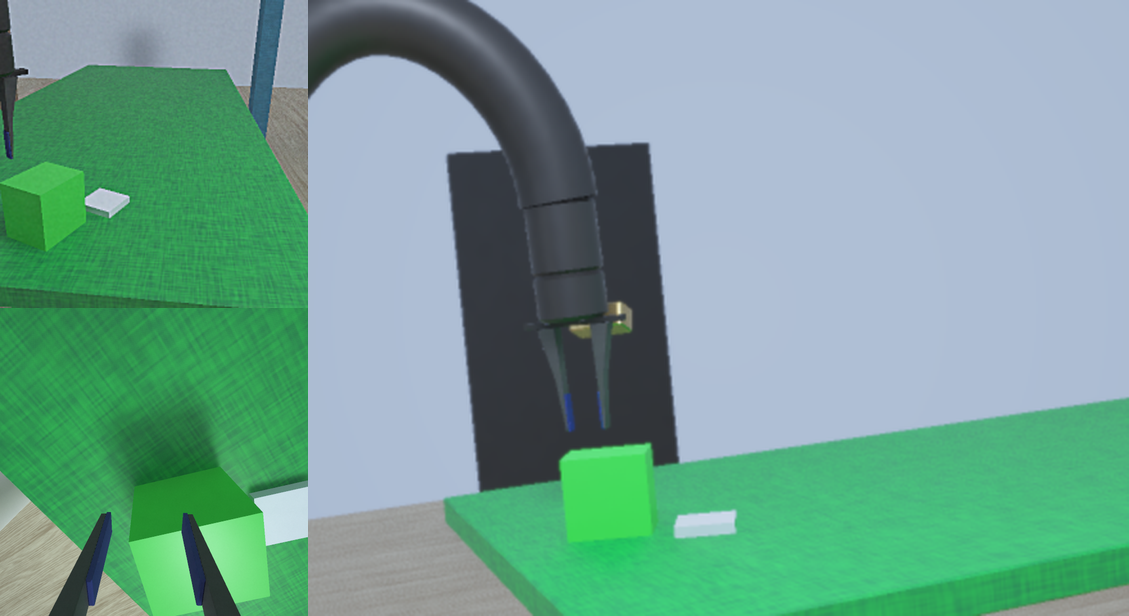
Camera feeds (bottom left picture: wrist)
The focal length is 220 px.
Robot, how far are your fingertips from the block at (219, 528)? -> 1.8 inches.
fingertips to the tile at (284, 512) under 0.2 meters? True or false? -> True.
